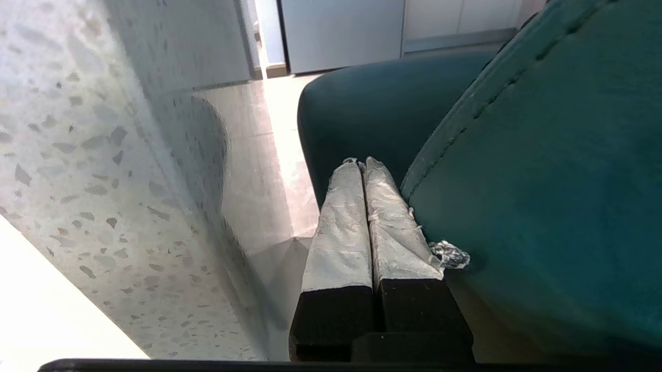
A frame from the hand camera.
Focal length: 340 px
depth from camera for point (467, 35)
A. 4.22 m B. 2.09 m
Answer:
B
What's the z-distance of point (387, 43) from the camera?
A. 2.68 m B. 1.90 m C. 1.34 m
Answer:
B
Point (383, 18) is how far from the camera?
A. 0.17 m B. 1.82 m C. 0.38 m D. 0.83 m
Answer:
B
Compute the depth of point (450, 22) in camera coordinates.
A. 2.01 m B. 1.18 m C. 0.69 m
Answer:
A
Estimate the camera's range to point (421, 35).
A. 2.02 m B. 1.12 m C. 0.62 m D. 0.34 m
Answer:
A
distance point (467, 35) and point (383, 18)
A. 0.64 m B. 0.30 m C. 0.14 m
Answer:
A
What distance separates point (450, 22) from point (355, 48)?
A. 0.64 m B. 0.38 m C. 1.07 m D. 1.79 m
Answer:
A
